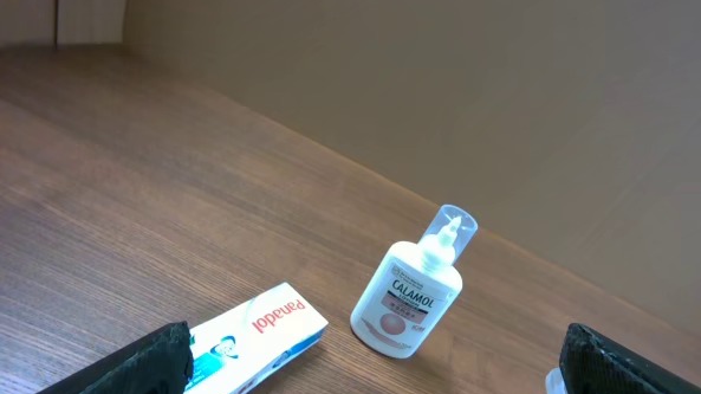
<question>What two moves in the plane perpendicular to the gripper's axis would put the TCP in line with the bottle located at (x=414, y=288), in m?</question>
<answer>Move 0.026 m to the right and 0.107 m down.</answer>
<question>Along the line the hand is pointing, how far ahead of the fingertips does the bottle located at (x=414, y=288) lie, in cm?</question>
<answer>The bottle located at (x=414, y=288) is 15.9 cm ahead.</answer>
